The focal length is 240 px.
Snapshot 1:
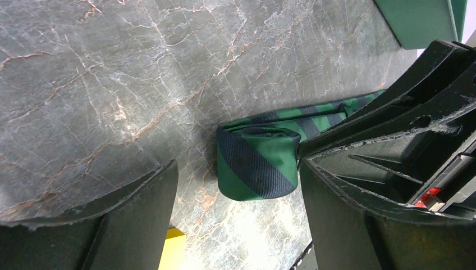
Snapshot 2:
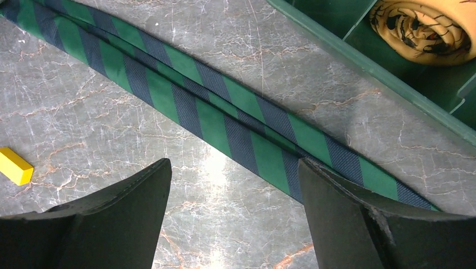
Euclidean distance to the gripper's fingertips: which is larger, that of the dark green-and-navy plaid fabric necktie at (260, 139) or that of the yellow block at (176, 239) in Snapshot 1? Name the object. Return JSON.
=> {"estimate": "yellow block"}
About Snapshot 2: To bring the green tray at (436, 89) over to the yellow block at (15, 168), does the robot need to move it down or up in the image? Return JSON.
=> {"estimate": "down"}
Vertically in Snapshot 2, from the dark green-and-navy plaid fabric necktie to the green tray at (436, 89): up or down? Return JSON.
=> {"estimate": "up"}
